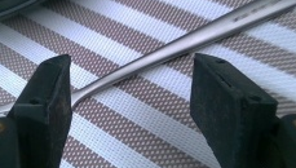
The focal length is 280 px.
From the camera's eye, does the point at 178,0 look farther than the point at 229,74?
Yes

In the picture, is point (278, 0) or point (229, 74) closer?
point (229, 74)

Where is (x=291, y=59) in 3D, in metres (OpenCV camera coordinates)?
(0.068, -0.012, 0.144)

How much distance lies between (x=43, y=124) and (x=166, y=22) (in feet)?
0.349

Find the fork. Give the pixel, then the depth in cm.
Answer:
(197, 35), 14.8 cm

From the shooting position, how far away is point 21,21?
16.9 cm

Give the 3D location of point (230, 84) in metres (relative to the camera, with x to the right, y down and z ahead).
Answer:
(0.022, 0.000, 0.081)

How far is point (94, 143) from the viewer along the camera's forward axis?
142 mm

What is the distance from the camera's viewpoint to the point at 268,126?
7.5 centimetres

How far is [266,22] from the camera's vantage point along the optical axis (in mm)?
151

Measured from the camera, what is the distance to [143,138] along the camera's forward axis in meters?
0.141

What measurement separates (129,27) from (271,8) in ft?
0.242

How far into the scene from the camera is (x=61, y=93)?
0.081 meters

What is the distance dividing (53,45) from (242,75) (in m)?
0.114

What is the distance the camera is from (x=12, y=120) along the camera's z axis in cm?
6.6

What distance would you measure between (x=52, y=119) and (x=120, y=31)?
0.316 feet

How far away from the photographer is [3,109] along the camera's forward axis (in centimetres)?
15.3
